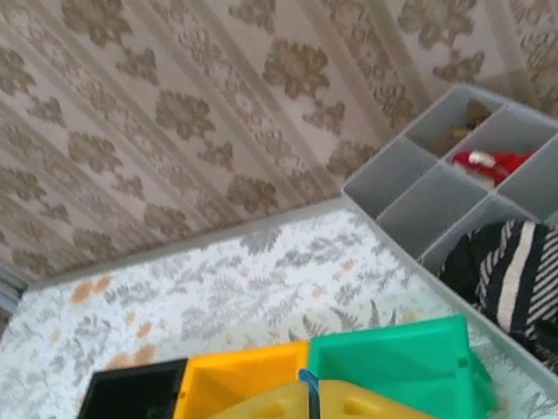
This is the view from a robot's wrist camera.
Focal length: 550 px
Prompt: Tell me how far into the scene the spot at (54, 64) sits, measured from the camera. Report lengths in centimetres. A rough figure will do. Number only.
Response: 56

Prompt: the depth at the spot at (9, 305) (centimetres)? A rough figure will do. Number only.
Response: 91

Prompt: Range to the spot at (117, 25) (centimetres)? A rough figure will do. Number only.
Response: 52

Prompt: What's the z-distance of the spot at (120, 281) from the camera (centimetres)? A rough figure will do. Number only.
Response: 75

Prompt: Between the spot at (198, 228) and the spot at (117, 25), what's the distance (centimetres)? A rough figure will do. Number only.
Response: 31

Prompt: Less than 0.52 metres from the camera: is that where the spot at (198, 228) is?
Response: No.

